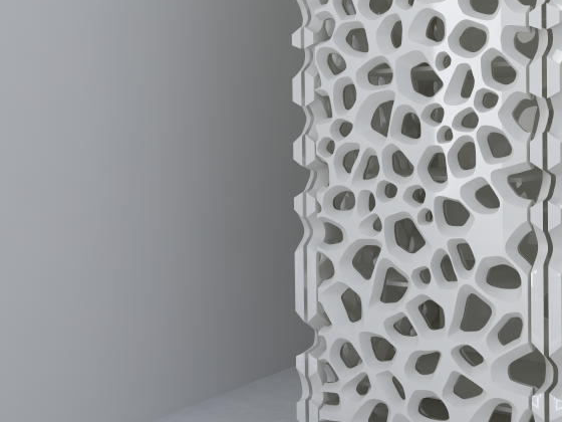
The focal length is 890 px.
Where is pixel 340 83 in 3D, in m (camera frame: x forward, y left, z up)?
(4.02, -0.27, 0.58)

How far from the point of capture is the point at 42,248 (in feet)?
14.0

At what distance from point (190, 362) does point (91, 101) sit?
1.64 metres

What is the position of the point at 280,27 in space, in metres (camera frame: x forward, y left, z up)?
(5.75, 0.00, 1.20)

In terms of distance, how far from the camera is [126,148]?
4.69 metres

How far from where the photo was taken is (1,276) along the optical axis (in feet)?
13.4

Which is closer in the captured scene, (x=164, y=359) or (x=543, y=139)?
(x=543, y=139)

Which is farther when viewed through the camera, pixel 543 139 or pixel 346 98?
pixel 346 98

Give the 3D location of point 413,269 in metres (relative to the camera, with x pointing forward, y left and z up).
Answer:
(3.85, -0.57, -0.25)

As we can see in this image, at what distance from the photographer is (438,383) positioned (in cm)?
383

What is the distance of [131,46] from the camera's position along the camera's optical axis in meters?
4.68

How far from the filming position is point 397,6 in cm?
379

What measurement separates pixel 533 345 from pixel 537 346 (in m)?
0.11

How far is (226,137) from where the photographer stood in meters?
5.35

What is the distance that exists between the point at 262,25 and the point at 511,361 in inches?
111

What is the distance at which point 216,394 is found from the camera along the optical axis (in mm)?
5382

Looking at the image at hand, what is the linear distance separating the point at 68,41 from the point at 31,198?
794mm

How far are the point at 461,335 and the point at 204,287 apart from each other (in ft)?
6.23

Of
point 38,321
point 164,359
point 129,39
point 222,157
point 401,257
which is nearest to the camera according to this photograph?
point 401,257

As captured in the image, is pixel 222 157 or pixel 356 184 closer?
pixel 356 184

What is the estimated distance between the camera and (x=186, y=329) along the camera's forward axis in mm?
5135

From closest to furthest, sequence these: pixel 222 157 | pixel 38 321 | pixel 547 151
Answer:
1. pixel 547 151
2. pixel 38 321
3. pixel 222 157

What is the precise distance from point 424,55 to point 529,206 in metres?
0.77
